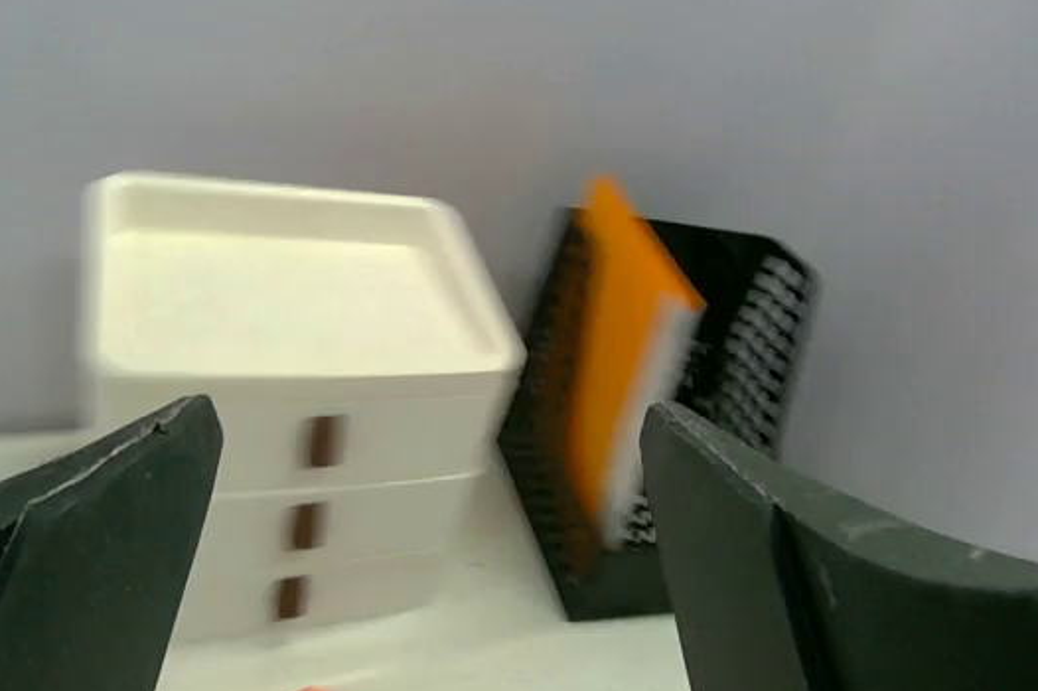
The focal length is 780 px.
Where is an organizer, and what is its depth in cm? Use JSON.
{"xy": [344, 332], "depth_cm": 53.2}
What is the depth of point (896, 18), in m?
0.779
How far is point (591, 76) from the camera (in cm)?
74.1
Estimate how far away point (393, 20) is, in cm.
62.5
